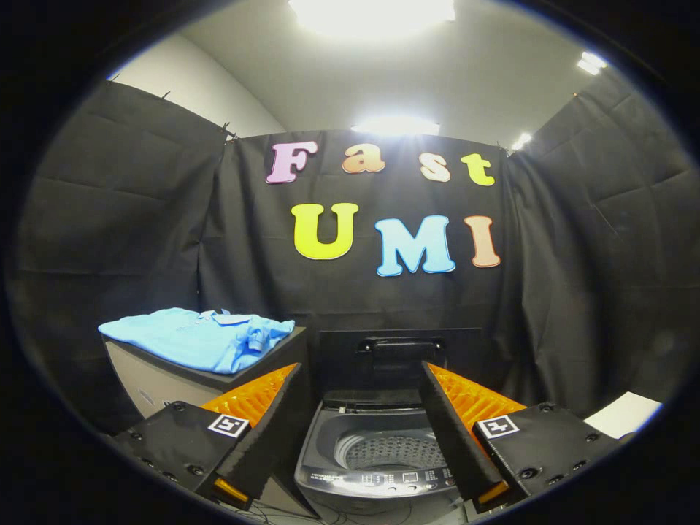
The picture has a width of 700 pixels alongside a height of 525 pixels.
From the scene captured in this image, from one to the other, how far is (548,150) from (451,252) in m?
0.886

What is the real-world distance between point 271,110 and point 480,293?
10.793 ft

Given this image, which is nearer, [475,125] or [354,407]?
[354,407]

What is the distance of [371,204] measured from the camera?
1157 mm

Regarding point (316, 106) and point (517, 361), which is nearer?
point (517, 361)

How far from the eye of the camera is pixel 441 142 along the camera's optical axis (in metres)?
1.251

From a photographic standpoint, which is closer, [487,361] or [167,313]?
[167,313]

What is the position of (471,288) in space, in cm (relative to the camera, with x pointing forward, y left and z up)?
(102.3, -57.6, -13.9)

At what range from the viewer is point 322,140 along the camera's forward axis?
1273mm

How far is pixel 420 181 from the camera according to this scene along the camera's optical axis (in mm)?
1159

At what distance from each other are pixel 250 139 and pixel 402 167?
95.8 centimetres

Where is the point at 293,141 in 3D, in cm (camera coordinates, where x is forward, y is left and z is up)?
(126.0, 36.1, 84.9)

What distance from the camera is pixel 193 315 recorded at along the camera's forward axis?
45.5 cm

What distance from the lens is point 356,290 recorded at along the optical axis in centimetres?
107.2

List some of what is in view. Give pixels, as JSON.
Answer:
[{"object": "stand", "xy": [147, 380]}]

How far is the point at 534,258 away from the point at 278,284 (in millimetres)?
1246

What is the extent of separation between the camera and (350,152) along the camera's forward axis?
1243 millimetres

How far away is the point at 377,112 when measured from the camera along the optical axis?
2.405 m
